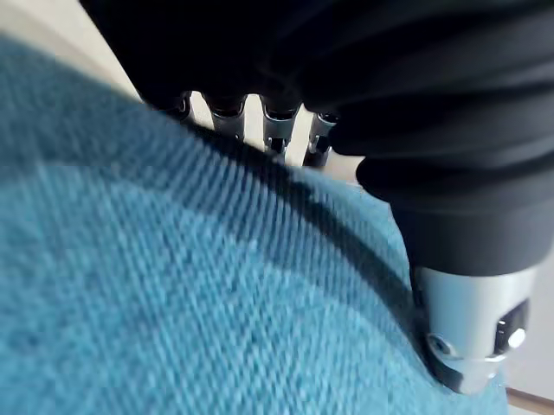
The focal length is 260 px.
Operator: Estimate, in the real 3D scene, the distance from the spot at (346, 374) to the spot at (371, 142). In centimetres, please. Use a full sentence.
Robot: As the crow flies, the spot at (346, 374) to the spot at (371, 142) is 7.1 cm.
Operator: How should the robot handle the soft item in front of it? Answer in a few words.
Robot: Grip gently and avoid snagging it.
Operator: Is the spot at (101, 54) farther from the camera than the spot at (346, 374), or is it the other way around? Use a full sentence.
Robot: Of the spot at (101, 54) and the spot at (346, 374), the more distant from the viewpoint is the spot at (101, 54).
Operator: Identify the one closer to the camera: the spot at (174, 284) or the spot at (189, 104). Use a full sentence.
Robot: From the camera's viewpoint, the closer of the spot at (174, 284) and the spot at (189, 104) is the spot at (174, 284).
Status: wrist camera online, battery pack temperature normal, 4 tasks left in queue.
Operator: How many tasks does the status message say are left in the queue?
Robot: There are 4 tasks left in the queue.
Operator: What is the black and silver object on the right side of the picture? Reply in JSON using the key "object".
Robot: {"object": "robot thumb"}
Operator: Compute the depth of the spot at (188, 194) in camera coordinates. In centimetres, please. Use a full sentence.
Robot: From the look of it, the spot at (188, 194) is 7.7 cm from the camera.
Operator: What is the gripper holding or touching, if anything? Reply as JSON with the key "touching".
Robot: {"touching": "blue ribbed fabric"}
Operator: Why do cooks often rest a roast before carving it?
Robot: Resting lets the juices settle so the meat stays moist when it is cut.
